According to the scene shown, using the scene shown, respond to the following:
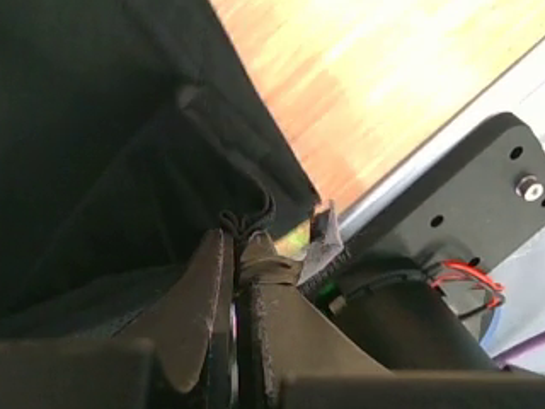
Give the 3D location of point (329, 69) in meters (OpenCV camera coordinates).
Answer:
(0.018, -0.044, 0.216)

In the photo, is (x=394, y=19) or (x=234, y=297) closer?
(x=234, y=297)

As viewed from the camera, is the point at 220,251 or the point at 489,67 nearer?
the point at 220,251

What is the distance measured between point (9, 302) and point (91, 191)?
0.048 metres

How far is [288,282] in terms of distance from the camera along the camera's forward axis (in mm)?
117

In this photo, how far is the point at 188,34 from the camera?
0.620 feet

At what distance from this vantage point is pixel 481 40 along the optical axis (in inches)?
9.21

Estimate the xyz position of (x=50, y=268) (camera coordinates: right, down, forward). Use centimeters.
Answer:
(-7.3, 2.1, 21.7)

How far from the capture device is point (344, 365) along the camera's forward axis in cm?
8.2

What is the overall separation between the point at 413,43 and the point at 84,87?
0.109 metres

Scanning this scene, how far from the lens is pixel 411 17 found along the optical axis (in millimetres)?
217

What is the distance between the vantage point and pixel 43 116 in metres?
0.187

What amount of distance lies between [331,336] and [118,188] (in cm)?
13.2

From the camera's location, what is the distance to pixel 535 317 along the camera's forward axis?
0.366 m

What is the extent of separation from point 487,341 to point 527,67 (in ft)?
0.543

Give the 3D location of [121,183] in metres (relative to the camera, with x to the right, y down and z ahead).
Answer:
(-0.048, -0.007, 0.209)

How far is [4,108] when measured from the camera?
18.1 cm

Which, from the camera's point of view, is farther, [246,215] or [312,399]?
[246,215]

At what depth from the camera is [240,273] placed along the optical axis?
0.121m

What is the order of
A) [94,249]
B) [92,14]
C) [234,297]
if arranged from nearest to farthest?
1. [234,297]
2. [92,14]
3. [94,249]

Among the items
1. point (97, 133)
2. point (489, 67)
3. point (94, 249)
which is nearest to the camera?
point (97, 133)

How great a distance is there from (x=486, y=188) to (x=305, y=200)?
0.264 feet

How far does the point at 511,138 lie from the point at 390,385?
0.241 metres
